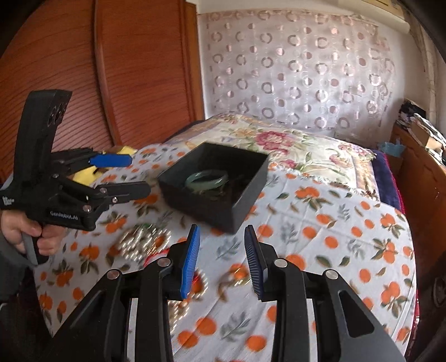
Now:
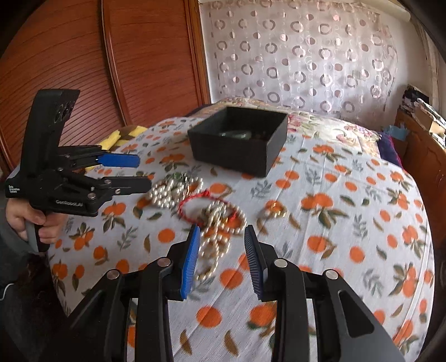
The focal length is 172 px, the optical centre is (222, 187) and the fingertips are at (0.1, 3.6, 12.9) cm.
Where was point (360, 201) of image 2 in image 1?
[339, 261]
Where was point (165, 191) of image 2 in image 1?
[133, 243]
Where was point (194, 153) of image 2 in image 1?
[164, 199]
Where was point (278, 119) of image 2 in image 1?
[257, 164]
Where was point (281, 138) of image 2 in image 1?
[258, 184]
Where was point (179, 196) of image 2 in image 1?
[146, 251]
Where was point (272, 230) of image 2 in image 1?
[232, 298]
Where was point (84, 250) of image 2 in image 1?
[66, 288]
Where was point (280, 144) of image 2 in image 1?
[258, 190]
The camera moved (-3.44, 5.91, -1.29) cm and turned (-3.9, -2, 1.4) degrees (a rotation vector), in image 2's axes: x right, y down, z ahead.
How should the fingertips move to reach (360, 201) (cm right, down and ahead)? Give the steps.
In image 1: (339, 261)
Lens distortion: too large to triangulate
Depth by eye ≈ 17.8 cm
Right of the camera ≈ 18.9 cm
Down from the camera ≈ 1.9 cm
From the fingertips = (right, down, depth) - fingertips = (18.9, 1.9, 17.8) - (0.1, 3.6, 12.9) = (18.8, -1.7, 4.9) cm
Between the fingers? no
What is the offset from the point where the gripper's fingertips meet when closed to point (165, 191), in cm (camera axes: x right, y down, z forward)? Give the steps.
In image 1: (133, 243)
Lens distortion: too large to triangulate
Depth by eye ≈ 22.1 cm
Right of the camera ≈ -7.6 cm
Down from the camera ≈ 0.4 cm
From the fingertips = (right, down, depth) - fingertips = (-7.6, 0.4, 22.1) - (0.1, 3.6, 12.9) = (-7.7, -3.2, 9.2) cm
Between the fingers? no
